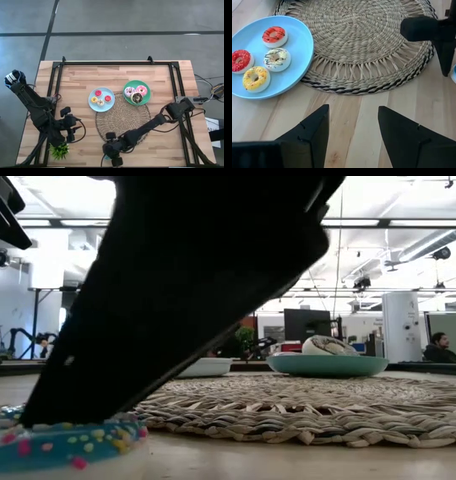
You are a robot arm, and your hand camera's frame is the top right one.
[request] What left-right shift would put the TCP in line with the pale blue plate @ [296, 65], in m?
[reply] That's 0.10m left.
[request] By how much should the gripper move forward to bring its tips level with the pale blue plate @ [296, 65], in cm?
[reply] It's 18cm.
